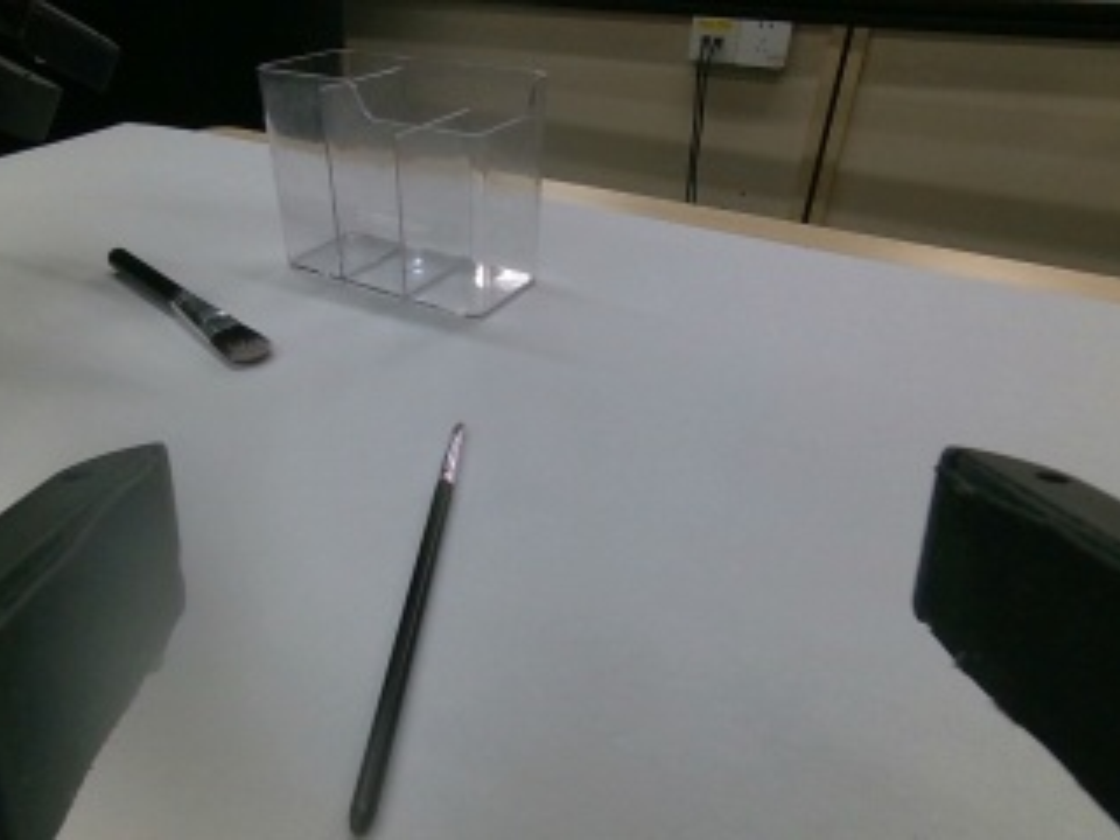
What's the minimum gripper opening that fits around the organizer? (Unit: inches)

About 5.1in

